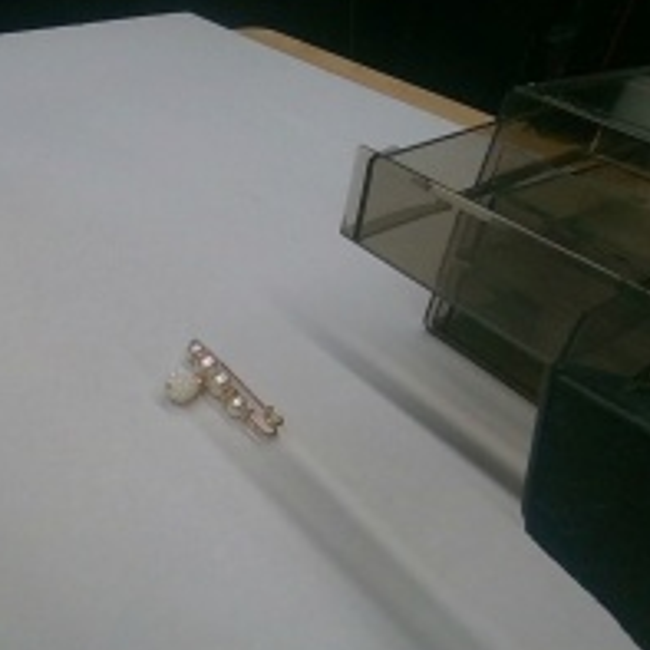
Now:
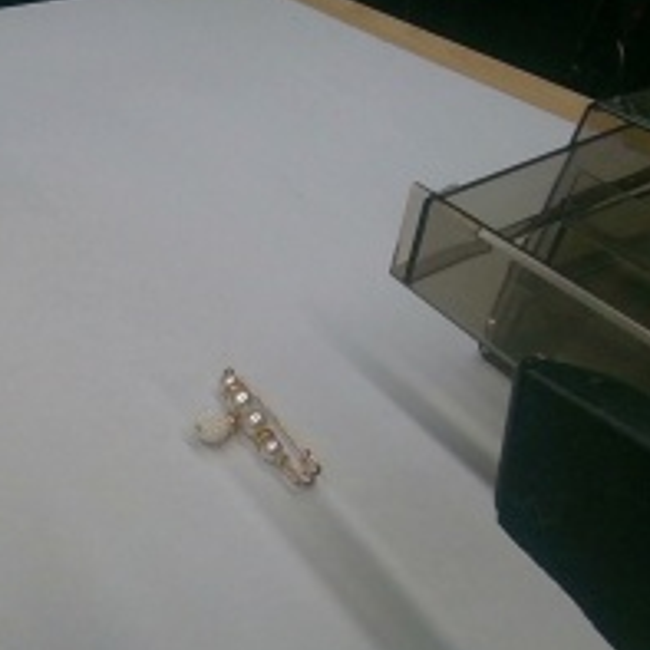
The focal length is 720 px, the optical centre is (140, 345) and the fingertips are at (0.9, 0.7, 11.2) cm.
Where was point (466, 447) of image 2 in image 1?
[416, 405]
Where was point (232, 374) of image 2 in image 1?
[199, 343]
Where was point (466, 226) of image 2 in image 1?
[411, 179]
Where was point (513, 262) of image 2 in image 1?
[456, 216]
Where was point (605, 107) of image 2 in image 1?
[523, 94]
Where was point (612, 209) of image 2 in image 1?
[535, 187]
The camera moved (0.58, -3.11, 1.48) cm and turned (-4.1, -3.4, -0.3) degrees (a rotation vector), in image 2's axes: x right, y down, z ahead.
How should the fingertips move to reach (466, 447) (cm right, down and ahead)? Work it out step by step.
Same point in image 1: (416, 405)
Lens distortion: small
With the camera's turn undone = (416, 405) rotated by (4.1, 3.4, 0.3) degrees = (465, 356)
Shift in y = 356 - 447 = -91 px
Pixels from centre = 356 - 345 = 11 px
Depth = (focal length * move down - pixels from centre * move ahead) / shift = (720 * (-3.11) - 11 * 1.48) / (-91) = (-2239.2 - 16.28) / (-91) = -2255.48 / (-91) = 24.8 cm
Right of the camera = (x - centre x) * depth / focal length = (466 - 140) * 24.8 / 720 = 11.2 cm
Down from the camera = (y - centre y) * depth / focal length = (447 - 345) * 24.8 / 720 = 3.5 cm
From the fingertips = (right, down, depth) - fingertips = (11.2, 3.5, 24.8) - (0.9, 0.7, 11.2) = (10.3, 2.8, 13.6) cm
If I closed now, would that point be between the fingertips? no
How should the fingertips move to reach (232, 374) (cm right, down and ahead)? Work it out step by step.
Same point in image 1: (199, 343)
Lens distortion: small
With the camera's turn undone = (199, 343) rotated by (4.1, 3.4, 0.3) degrees = (243, 292)
Shift in y = 292 - 374 = -82 px
Pixels from centre = 292 - 345 = -53 px
Depth = (focal length * move down - pixels from centre * move ahead) / shift = (720 * (-3.11) - (-53) * 1.48) / (-82) = (-2239.2 - (-78.44)) / (-82) = -2160.76 / (-82) = 26.4 cm
Right of the camera = (x - centre x) * depth / focal length = (232 - 140) * 26.4 / 720 = 3.4 cm
Down from the camera = (y - centre y) * depth / focal length = (374 - 345) * 26.4 / 720 = 1.1 cm
From the fingertips = (right, down, depth) - fingertips = (3.4, 1.1, 26.4) - (0.9, 0.7, 11.2) = (2.5, 0.4, 15.2) cm
If I closed now, would that point be between the fingertips? no
